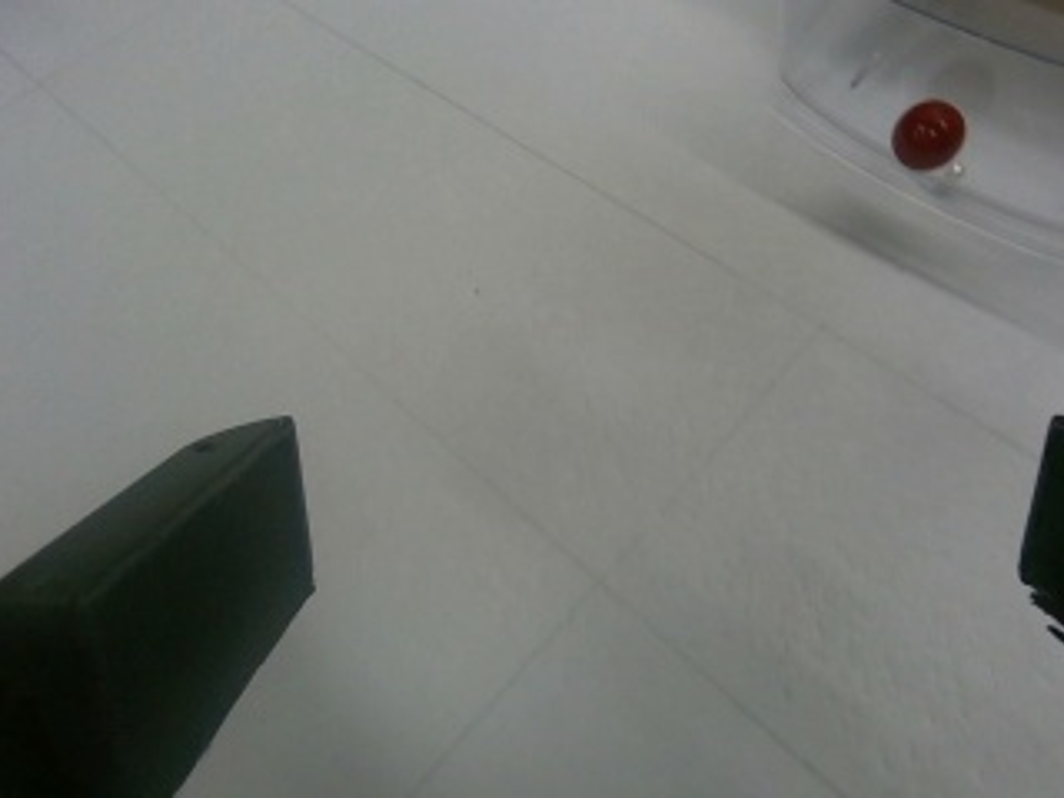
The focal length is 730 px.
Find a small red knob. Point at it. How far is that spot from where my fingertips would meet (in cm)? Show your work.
Where the fingertips would meet: at (654, 440), depth ≈ 11.2 cm
Small red knob: at (929, 134), depth ≈ 18.0 cm
Forward = object depth - fingertip depth = 18.0 - 11.2 = 6.8 cm
Right of the fingertips ≈ 7.4 cm
Down from the fingertips ≈ -7.3 cm
Straight-line distance = √(forward² + right² + down²) = √(6.8² + 7.4² + (-7.3)²) = 12.4 cm
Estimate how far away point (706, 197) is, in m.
0.225
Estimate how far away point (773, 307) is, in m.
0.204
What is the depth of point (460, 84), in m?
0.261
